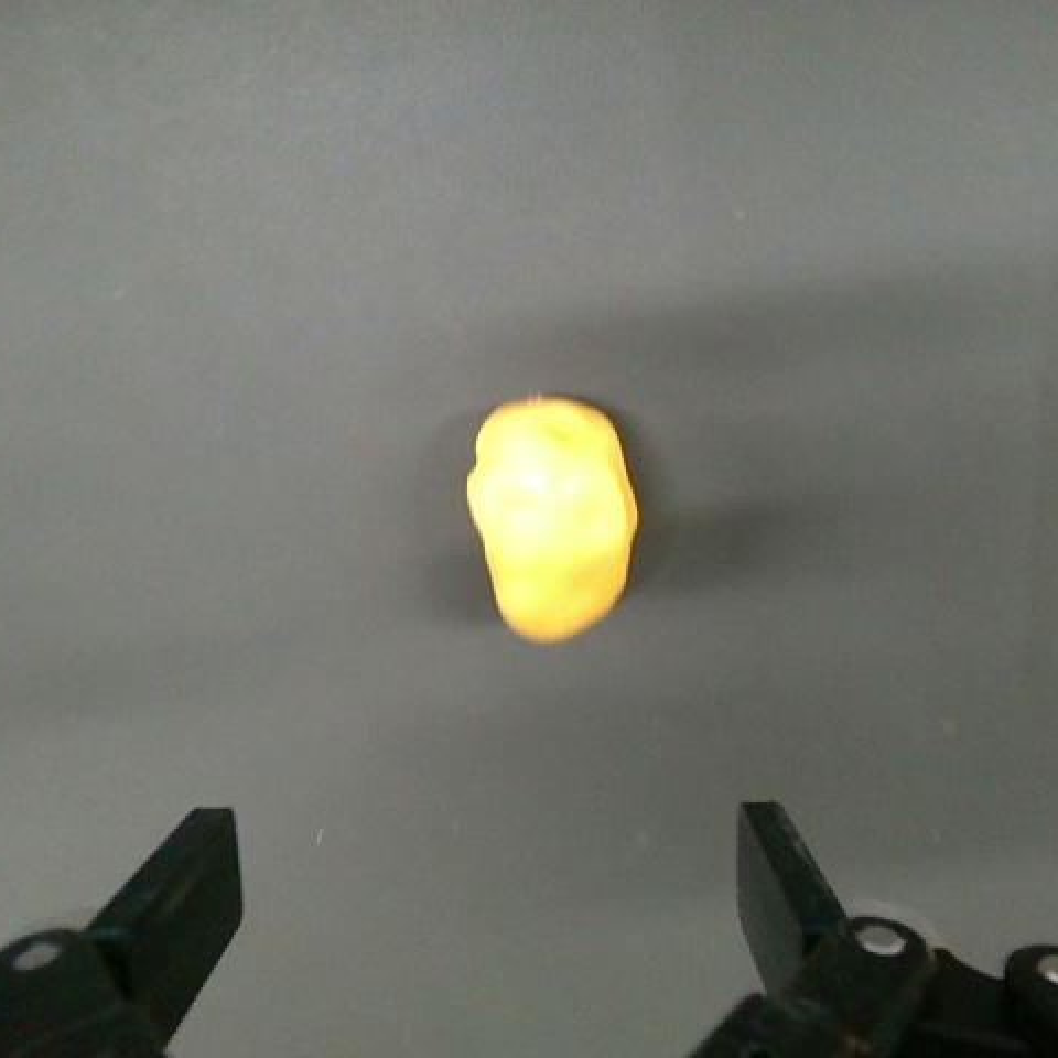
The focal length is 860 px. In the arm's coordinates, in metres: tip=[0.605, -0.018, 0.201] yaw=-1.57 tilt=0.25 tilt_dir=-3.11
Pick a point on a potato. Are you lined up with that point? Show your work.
Potato: pixel (552, 516)
Spot straight below the gripper: (512, 564)
Gap right in the image ≈ 0.015 m
Gap up in the image ≈ 0.018 m
Image right, in the arm's axes = (cos(yaw), sin(yaw)) = (cos(-1.57), sin(-1.57)) = (0.001, -1.000)
Image up, in the arm's axes = (-sin(yaw), cos(yaw)) = (1.000, 0.001)
Move = gap right × image right + gap up × image up = 0.015 × (0.001, -1.000) + 0.018 × (1.000, 0.001) = (0.018, -0.015) m
Target = tip + move = (0.605, -0.018) + (0.018, -0.015) = (0.623, -0.033) m
Length of the move = √(0.018² + (-0.015)²) = 0.023 m
Lined up (within 0.02 m)? 0.023 ≥ 0.02, so no
